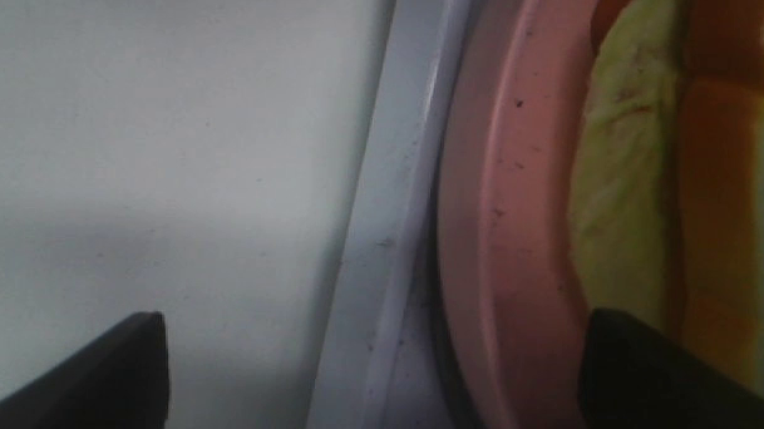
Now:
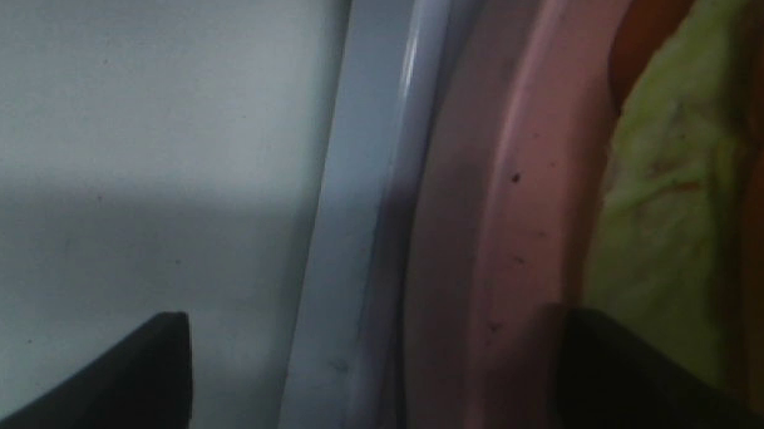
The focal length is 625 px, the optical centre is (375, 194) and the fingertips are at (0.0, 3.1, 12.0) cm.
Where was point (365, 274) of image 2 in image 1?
[408, 173]
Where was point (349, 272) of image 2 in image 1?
[395, 173]
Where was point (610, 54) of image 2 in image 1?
[592, 16]
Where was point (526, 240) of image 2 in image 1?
[525, 152]
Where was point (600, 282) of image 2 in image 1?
[581, 184]
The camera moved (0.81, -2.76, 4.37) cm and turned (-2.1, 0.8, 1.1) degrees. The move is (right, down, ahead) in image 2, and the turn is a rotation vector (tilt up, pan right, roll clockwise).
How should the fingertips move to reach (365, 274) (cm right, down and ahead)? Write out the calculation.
Same point in image 1: (408, 173)
Lens distortion: small
With the camera's turn undone = (408, 173) rotated by (2.1, -0.8, -1.1) degrees = (399, 150)
Shift in y = 150 - 274 = -124 px
Pixels from centre = 150 - 194 = -44 px
Depth = (focal length * move down - pixels from centre * move ahead) / shift = (625 * (-2.76) - (-44) * 4.37) / (-124) = (-1725 - (-192.28)) / (-124) = -1532.72 / (-124) = 12.4 cm
Right of the camera = (x - centre x) * depth / focal length = (365 - 375) * 12.4 / 625 = -0.2 cm
Down from the camera = (y - centre y) * depth / focal length = (274 - 194) * 12.4 / 625 = 1.6 cm
Offset = (right, down, depth) - fingertips = (-0.2, 1.6, 12.4) - (0.0, 3.1, 12.0) = (-0.2, -1.5, 0.4) cm
Between the fingers? maybe
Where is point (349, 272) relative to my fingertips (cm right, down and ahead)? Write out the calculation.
Same point in image 1: (395, 173)
Lens distortion: small
With the camera's turn undone = (395, 173) rotated by (2.1, -0.8, -1.1) degrees = (386, 150)
Shift in y = 150 - 272 = -122 px
Pixels from centre = 150 - 194 = -44 px
Depth = (focal length * move down - pixels from centre * move ahead) / shift = (625 * (-2.76) - (-44) * 4.37) / (-122) = (-1725 - (-192.28)) / (-122) = -1532.72 / (-122) = 12.6 cm
Right of the camera = (x - centre x) * depth / focal length = (349 - 375) * 12.6 / 625 = -0.5 cm
Down from the camera = (y - centre y) * depth / focal length = (272 - 194) * 12.6 / 625 = 1.6 cm
Offset = (right, down, depth) - fingertips = (-0.5, 1.6, 12.6) - (0.0, 3.1, 12.0) = (-0.5, -1.5, 0.6) cm
Between the fingers? maybe
